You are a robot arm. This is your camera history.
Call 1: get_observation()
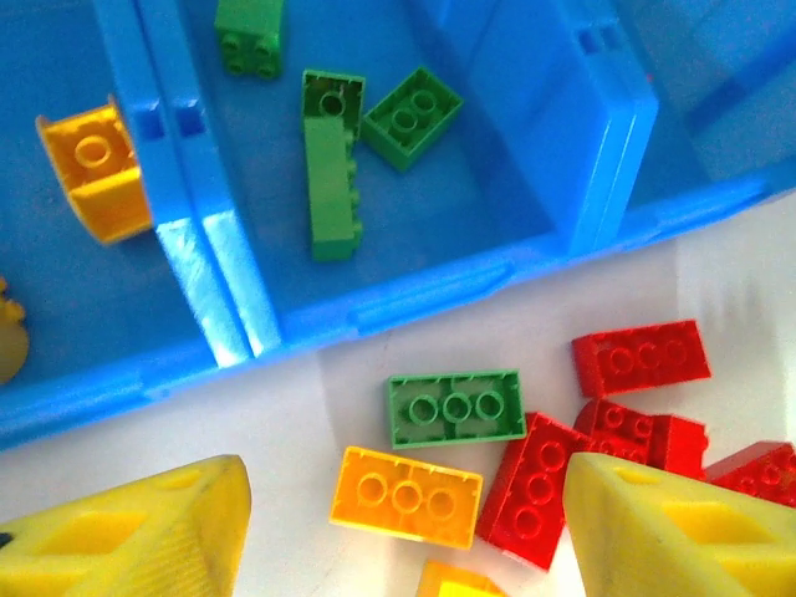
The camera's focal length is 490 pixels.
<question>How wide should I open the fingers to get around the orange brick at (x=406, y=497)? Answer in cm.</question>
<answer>3.3 cm</answer>
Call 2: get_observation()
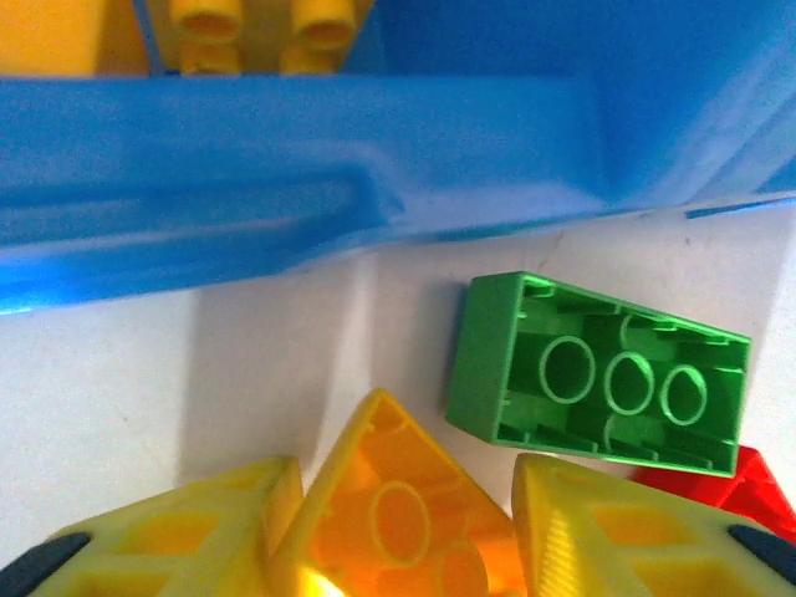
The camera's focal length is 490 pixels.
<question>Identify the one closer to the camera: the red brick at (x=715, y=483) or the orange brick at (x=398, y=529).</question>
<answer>The orange brick</answer>
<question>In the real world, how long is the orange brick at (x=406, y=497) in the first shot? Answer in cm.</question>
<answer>6.4 cm</answer>
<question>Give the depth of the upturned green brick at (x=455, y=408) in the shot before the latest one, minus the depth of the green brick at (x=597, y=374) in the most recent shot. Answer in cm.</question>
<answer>13.3 cm</answer>
